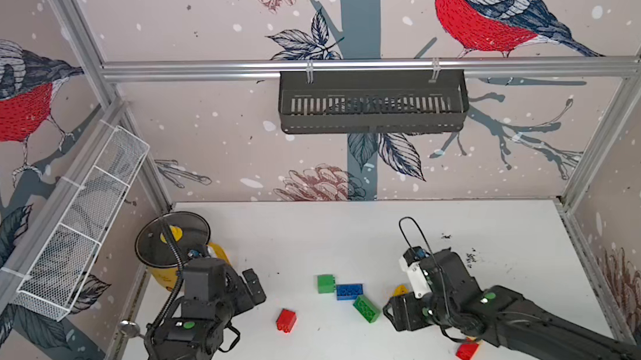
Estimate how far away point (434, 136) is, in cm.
112.2
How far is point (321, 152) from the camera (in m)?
1.154
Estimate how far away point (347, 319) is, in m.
0.998
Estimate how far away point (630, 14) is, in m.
0.876
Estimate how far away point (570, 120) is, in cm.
107.4
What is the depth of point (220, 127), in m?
1.090
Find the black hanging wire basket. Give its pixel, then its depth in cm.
(310, 101), 95.7 cm
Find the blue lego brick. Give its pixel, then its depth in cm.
(344, 292), 101.5 cm
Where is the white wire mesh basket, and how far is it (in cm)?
(97, 203), 92.1 cm
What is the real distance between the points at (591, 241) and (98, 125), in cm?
126.4
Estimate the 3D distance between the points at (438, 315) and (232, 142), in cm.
72.7
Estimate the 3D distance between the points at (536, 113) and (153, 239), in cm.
99.9
